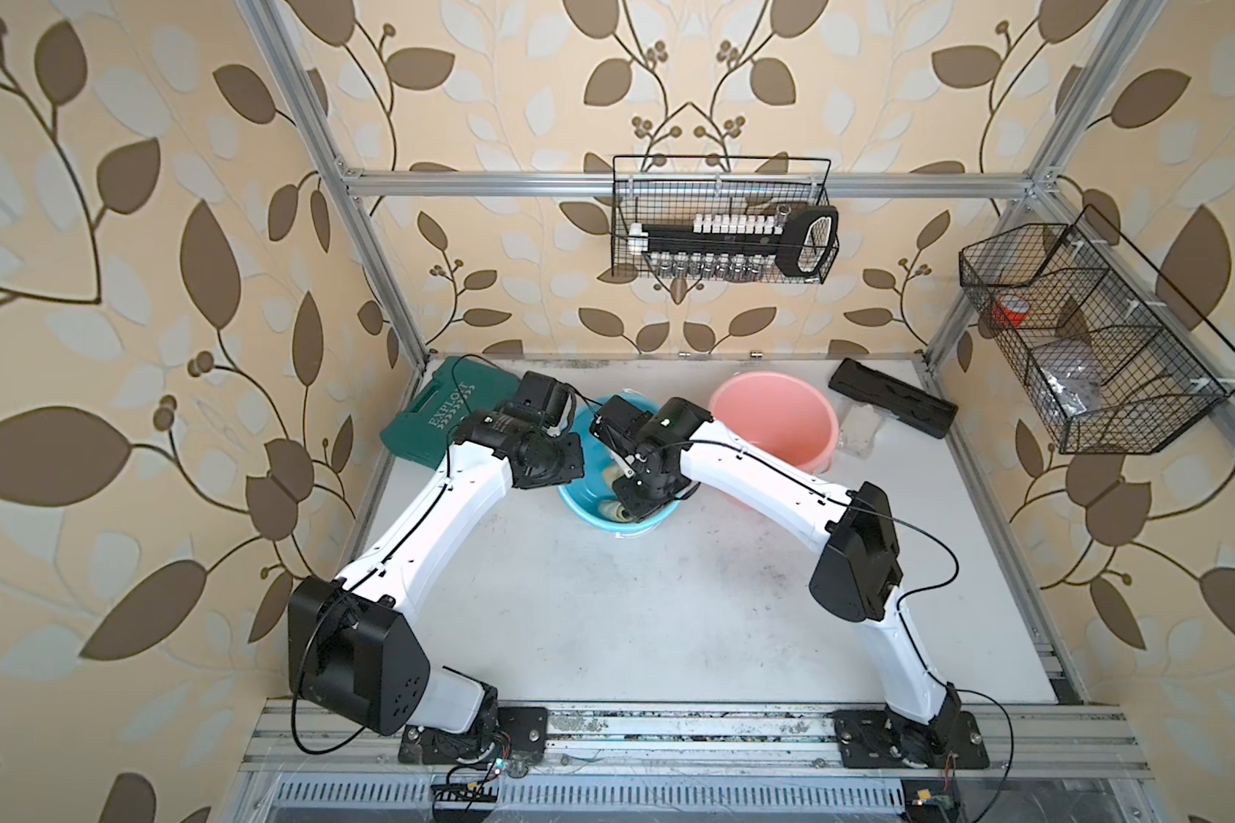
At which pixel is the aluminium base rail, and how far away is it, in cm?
(340, 758), 73.7 cm
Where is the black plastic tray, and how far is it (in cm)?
(932, 415), 109.2 cm
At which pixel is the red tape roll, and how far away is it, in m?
(1005, 307), 0.886 m
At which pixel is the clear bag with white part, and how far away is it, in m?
(858, 434), 1.051 m
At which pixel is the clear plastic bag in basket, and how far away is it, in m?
(1077, 390), 0.733 m
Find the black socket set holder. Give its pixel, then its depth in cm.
(800, 239), 84.6 cm
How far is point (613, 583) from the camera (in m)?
0.901
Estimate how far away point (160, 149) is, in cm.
61.4
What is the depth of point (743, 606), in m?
0.872
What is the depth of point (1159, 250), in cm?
71.9
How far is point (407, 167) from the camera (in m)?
0.935
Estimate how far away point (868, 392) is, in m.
1.146
